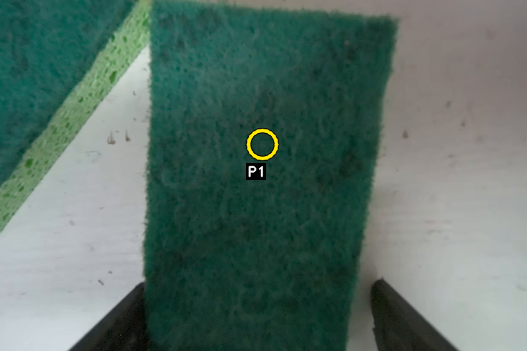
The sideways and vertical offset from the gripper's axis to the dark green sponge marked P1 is 0 cm right and 6 cm up.
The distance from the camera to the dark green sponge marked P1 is 7 cm.
